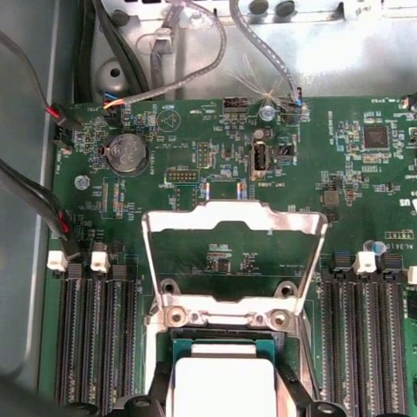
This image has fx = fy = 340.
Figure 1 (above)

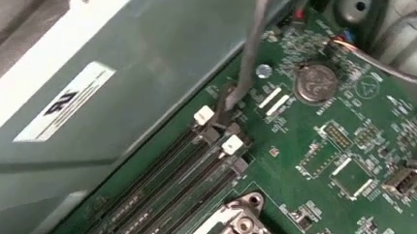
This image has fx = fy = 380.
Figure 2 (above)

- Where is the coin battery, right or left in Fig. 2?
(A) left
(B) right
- B
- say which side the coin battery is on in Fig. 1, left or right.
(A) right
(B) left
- B
